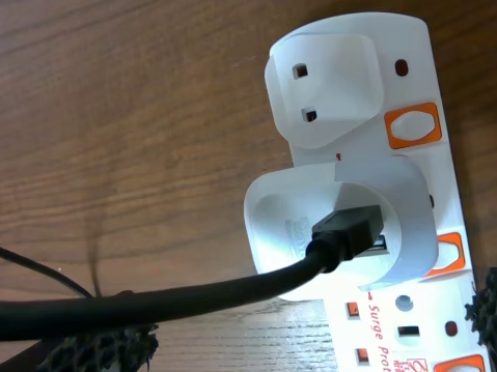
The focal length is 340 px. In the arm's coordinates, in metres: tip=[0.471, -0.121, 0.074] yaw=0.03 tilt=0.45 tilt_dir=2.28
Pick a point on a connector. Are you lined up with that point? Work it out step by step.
Connector: at (347, 232)
Going straight down, the gripper lands at: (322, 273)
Error right in the picture ≈ 0.015 m
Error up in the picture ≈ 0.025 m
Picture right, in the arm's axes = (cos(yaw), sin(yaw)) = (cos(0.03), sin(0.03)) = (1.000, 0.030)
Picture up, in the arm's axes = (-sin(yaw), cos(yaw)) = (-0.030, 1.000)
Move = error right × picture right + error up × picture up = 0.015 × (1.000, 0.030) + 0.025 × (-0.030, 1.000) = (0.014, 0.025) m
Target = tip + move = (0.471, -0.121) + (0.014, 0.025) = (0.485, -0.096) m
Distance to move = √(0.014² + 0.025²) = 0.029 m
Lined up (within 0.02 m)? 0.029 ≥ 0.02, so no
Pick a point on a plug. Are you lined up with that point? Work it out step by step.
Plug: at (324, 82)
Going straight down, the gripper lands at: (322, 273)
Error right in the picture ≈ -0.005 m
Error up in the picture ≈ 0.073 m
Picture right, in the arm's axes = (cos(yaw), sin(yaw)) = (cos(0.03), sin(0.03)) = (1.000, 0.030)
Picture up, in the arm's axes = (-sin(yaw), cos(yaw)) = (-0.030, 1.000)
Move = error right × picture right + error up × picture up = -0.005 × (1.000, 0.030) + 0.073 × (-0.030, 1.000) = (-0.007, 0.073) m
Target = tip + move = (0.471, -0.121) + (-0.007, 0.073) = (0.464, -0.048) m
Distance to move = √((-0.007)² + 0.073²) = 0.073 m
Lined up (within 0.02 m)? 0.073 ≥ 0.02, so no
